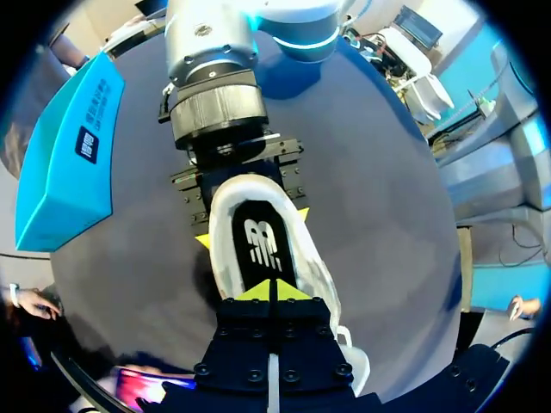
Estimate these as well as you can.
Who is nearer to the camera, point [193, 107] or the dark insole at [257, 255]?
Between point [193, 107] and the dark insole at [257, 255], the one closer to the camera is point [193, 107].

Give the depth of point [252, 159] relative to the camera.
Along the camera's viewing axis, point [252, 159] is 0.161 meters out.

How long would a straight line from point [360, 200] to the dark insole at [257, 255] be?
Taking depth into account, point [360, 200] and the dark insole at [257, 255] are 0.166 meters apart.

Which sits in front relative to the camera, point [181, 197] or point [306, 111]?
Between point [181, 197] and point [306, 111], the one that comes first in depth is point [181, 197].

